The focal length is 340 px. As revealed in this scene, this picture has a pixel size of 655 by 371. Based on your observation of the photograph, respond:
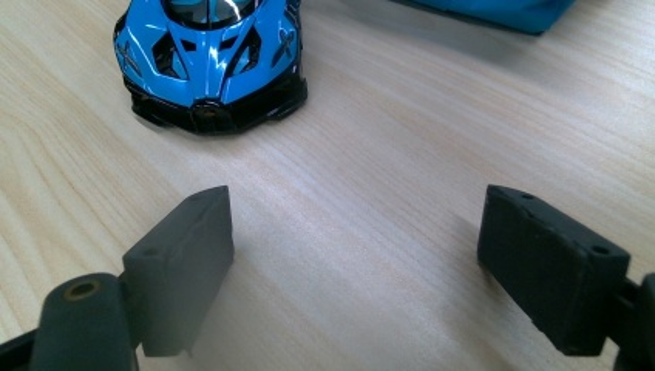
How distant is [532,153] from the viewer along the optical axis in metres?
0.124

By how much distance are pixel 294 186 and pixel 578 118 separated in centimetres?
11.5

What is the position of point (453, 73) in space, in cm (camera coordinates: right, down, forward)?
(5.5, -4.9, 14.4)

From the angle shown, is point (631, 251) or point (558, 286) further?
point (631, 251)

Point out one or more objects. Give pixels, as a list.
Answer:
- blue wipes packet [495,13]

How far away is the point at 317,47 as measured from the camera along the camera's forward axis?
15.3 cm

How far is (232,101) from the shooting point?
0.116 meters

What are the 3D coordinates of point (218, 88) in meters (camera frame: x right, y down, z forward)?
(-0.037, -0.034, 0.116)

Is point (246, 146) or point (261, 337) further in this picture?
point (246, 146)

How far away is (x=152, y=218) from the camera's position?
112 millimetres

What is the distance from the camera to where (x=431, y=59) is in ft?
0.485

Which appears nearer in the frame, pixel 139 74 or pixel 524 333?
pixel 524 333

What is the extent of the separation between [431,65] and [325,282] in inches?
4.10

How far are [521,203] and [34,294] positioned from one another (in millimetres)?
137

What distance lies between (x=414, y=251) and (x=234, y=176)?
2.62 inches

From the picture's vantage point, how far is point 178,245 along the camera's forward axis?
65 mm

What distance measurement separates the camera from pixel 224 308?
9.8 cm

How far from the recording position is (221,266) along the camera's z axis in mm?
87
